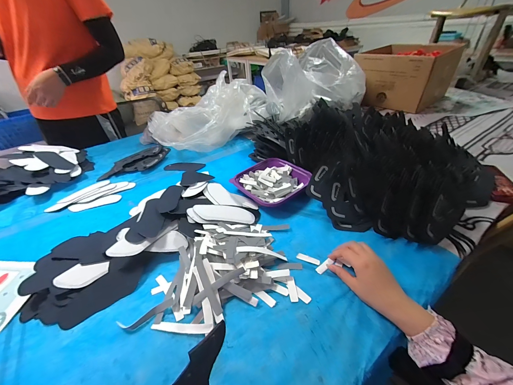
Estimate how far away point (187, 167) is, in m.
0.79
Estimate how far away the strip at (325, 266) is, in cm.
42.6
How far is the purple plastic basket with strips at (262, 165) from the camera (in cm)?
64.7
